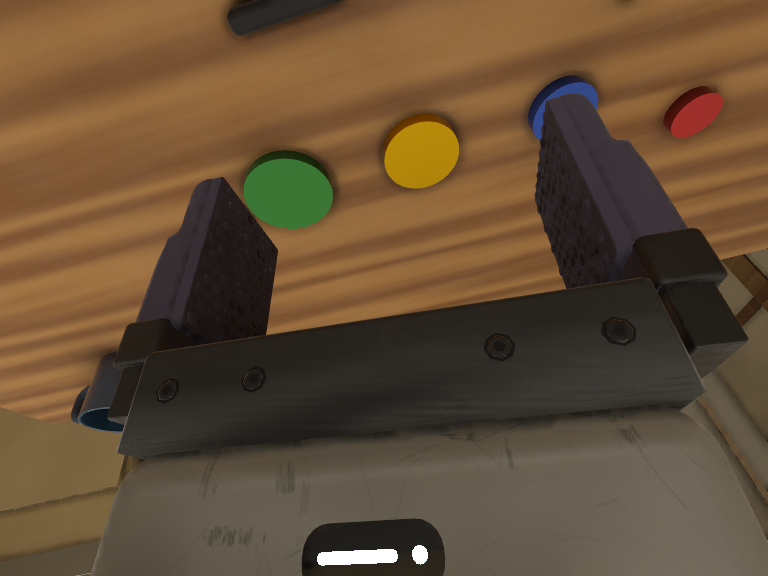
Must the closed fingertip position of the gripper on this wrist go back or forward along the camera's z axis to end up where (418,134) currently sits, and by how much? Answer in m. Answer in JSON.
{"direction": "forward", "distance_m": 0.185}

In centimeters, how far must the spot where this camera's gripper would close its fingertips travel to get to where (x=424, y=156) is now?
22.0

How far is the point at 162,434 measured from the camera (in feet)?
0.225

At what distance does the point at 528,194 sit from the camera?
39.6cm

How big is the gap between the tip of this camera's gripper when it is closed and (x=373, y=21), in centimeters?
19.3

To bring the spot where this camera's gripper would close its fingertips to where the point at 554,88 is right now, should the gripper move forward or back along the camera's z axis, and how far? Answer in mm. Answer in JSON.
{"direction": "forward", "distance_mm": 174}

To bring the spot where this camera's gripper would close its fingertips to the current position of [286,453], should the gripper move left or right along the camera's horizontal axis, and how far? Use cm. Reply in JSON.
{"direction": "left", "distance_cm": 1.7}

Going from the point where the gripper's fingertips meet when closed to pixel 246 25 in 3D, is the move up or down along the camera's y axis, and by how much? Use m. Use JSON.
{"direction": "up", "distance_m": 0.127}

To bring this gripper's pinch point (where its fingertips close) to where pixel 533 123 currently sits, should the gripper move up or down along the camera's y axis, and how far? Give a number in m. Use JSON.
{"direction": "up", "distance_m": 0.102}

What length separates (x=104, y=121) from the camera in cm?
28.3

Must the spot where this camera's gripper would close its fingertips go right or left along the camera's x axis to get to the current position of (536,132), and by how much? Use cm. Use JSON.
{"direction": "right", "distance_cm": 12.7}

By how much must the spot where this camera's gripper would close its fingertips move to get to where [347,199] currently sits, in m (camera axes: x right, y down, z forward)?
(-0.036, -0.051, 0.242)

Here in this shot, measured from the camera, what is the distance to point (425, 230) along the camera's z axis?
41.6 cm

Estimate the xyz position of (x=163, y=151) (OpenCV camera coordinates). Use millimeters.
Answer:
(-174, -108, 307)

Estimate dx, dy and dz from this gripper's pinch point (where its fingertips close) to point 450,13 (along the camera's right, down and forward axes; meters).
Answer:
(0.043, -0.150, 0.132)

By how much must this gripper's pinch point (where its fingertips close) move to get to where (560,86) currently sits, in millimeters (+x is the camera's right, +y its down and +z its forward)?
(134, -122, 172)

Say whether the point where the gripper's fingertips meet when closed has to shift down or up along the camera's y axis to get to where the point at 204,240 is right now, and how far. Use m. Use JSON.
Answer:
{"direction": "down", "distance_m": 0.020}

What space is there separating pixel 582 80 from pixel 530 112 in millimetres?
41
